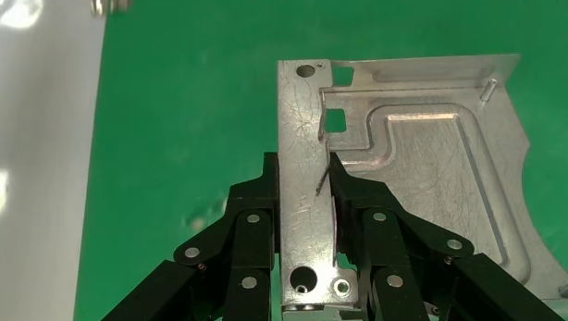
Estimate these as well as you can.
From the lens, the point at (490, 49) is about 253 mm away.
The point at (428, 242) lies at roughly 113 mm from the camera.
The point at (245, 89) is farther from the camera than the point at (519, 88) by 44 mm.
The estimated depth of the point at (509, 11) from the camera is 257 mm.
The point at (559, 221) sits 216 mm from the camera.
The segment joining the point at (509, 11) and the point at (490, 49) has a length of 30 mm.
The camera sees the point at (555, 130) at a depth of 230 mm.
The 3D distance between the point at (559, 221) and the point at (428, 242) comes to 147 mm.
